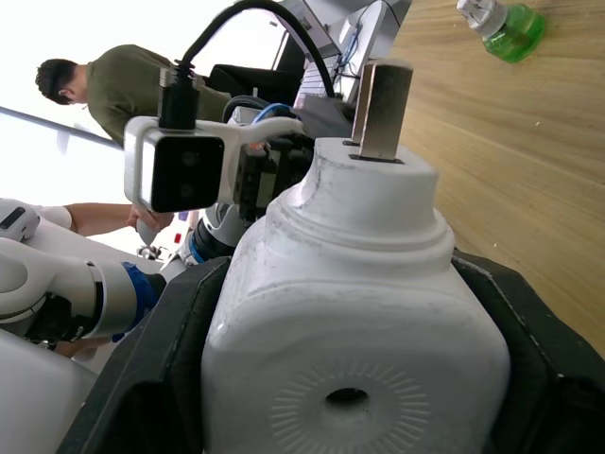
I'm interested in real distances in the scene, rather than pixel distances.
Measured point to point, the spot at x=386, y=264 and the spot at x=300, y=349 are 0.8 inches apart.
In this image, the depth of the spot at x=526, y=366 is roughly 2.4 inches.
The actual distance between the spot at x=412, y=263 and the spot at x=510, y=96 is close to 13.6 inches.
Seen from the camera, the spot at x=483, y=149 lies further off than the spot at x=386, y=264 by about 11.2 inches.
